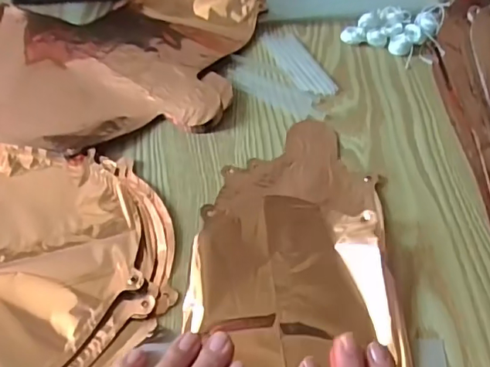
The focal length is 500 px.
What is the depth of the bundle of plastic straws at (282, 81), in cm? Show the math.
Edges: (230, 66), (325, 115)
Physical span ~ 9.5 cm
Span in the image = sqrt((325 - 230)**2 + (115 - 66)**2) = 107 px
Depth = focal length * physical span / span in the image = 500 * 9.5 / 107 = 44.4 cm
